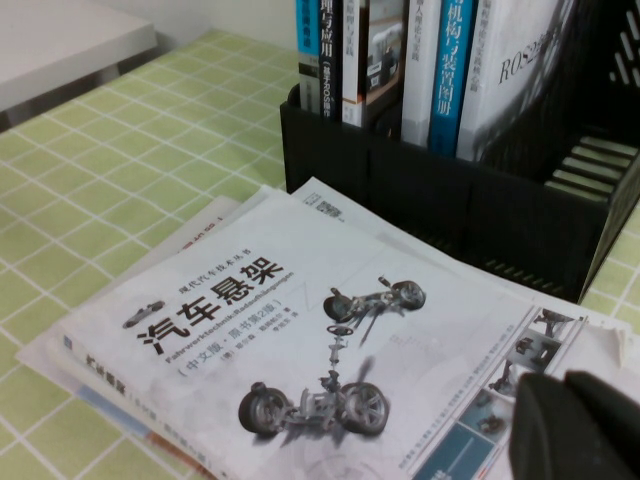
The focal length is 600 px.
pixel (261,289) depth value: 364 mm
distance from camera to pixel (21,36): 871 mm
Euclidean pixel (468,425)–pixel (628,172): 182 mm
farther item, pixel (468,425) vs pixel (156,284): pixel (156,284)
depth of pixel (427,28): 411 mm
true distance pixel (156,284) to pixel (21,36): 680 mm
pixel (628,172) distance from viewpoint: 357 mm
